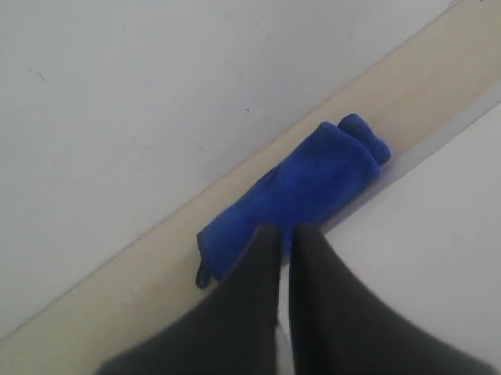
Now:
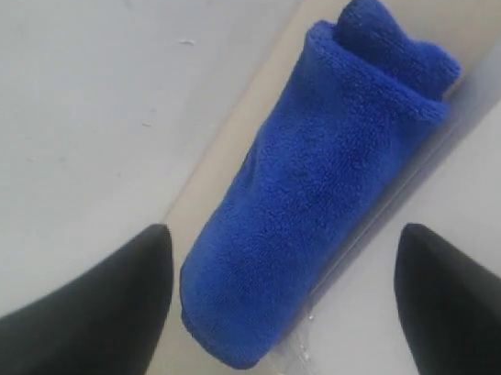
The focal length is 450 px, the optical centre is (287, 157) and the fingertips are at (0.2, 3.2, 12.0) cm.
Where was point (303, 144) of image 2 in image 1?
[312, 169]
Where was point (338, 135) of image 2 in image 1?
[334, 166]
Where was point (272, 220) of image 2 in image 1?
[287, 201]
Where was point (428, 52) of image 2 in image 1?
[381, 143]
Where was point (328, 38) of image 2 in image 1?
[335, 126]
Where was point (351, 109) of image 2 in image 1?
[344, 156]
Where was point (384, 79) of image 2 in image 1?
[362, 146]
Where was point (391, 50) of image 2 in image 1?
[366, 137]
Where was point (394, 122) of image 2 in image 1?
[362, 166]
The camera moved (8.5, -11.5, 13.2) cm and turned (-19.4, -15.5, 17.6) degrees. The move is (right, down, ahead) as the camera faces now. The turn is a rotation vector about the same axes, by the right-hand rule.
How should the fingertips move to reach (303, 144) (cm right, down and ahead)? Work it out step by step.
In image 1: (312, 169)
Lens distortion: small
Without the rotation = (312, 169) rotated by (19.4, 15.5, -17.6) degrees = (421, -20)
Disparity in y = -20 − 144 = -164 px
Pixels from centre = -20 − 157 = -177 px
Depth = (focal length × move down − pixels from centre × move ahead) / disparity = (450 × (-11.5) − (-177) × 13.2) / (-164) = (-5175 − (-2336.4)) / (-164) = -2838.6 / (-164) = 17.3 cm
Right of the camera = (x − centre x) × depth / focal length = (303 − 287) × 17.3 / 450 = 0.6 cm
Down from the camera = (y − centre y) × depth / focal length = (144 − 157) × 17.3 / 450 = -0.5 cm
Offset = (right, down, depth) − fingertips = (0.6, -0.5, 17.3) − (0.2, 3.2, 12.0) = (0.4, -3.7, 5.3) cm
Between the fingers? no
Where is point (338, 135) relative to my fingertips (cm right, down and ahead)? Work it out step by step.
In image 1: (334, 166)
Lens distortion: small
Without the rotation = (334, 166) rotated by (19.4, 15.5, -17.6) degrees = (445, -33)
Disparity in y = -33 − 135 = -168 px
Pixels from centre = -33 − 157 = -190 px
Depth = (focal length × move down − pixels from centre × move ahead) / disparity = (450 × (-11.5) − (-190) × 13.2) / (-168) = (-5175 − (-2508)) / (-168) = -2667 / (-168) = 15.9 cm
Right of the camera = (x − centre x) × depth / focal length = (338 − 287) × 15.9 / 450 = 1.8 cm
Down from the camera = (y − centre y) × depth / focal length = (135 − 157) × 15.9 / 450 = -0.8 cm
Offset = (right, down, depth) − fingertips = (1.8, -0.8, 15.9) − (0.2, 3.2, 12.0) = (1.6, -4.0, 3.9) cm
Between the fingers? no
